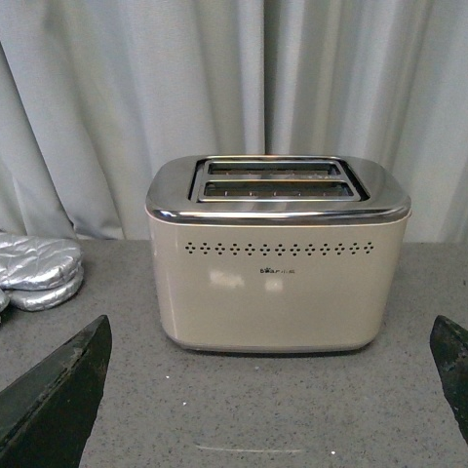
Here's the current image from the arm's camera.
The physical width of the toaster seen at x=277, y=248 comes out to 9 in.
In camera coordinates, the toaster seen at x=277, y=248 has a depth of 14 in.
